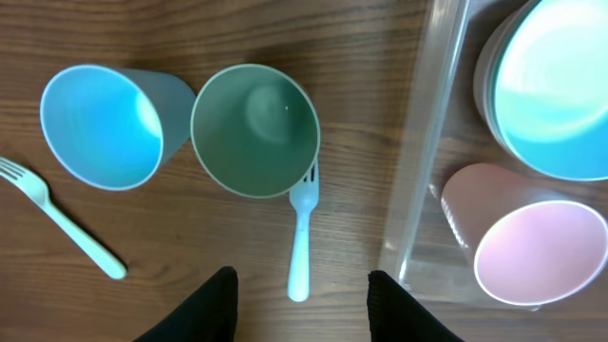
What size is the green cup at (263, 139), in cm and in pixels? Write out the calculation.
Actual size ≈ 7.7 cm
Endpoints: (207, 82), (302, 178)
Apparent size = sqrt((302 - 207)^2 + (178 - 82)^2) = 135 px
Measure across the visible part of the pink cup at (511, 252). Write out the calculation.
Actual size ≈ 7.4 cm
Endpoints: (492, 296), (541, 188)
Apparent size = sqrt((541 - 492)^2 + (296 - 188)^2) = 119 px
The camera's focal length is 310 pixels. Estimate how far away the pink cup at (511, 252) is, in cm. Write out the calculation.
Distance from the camera = focal length * actual size / apparent size = 310 * 7.4 / 119 = 19.3 cm
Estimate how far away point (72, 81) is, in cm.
18.1
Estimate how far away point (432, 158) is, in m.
0.257
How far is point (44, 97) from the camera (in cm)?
17.6
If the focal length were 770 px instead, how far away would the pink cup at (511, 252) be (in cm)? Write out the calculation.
Distance from the camera = focal length * actual size / apparent size = 770 * 7.4 / 119 = 47.9 cm
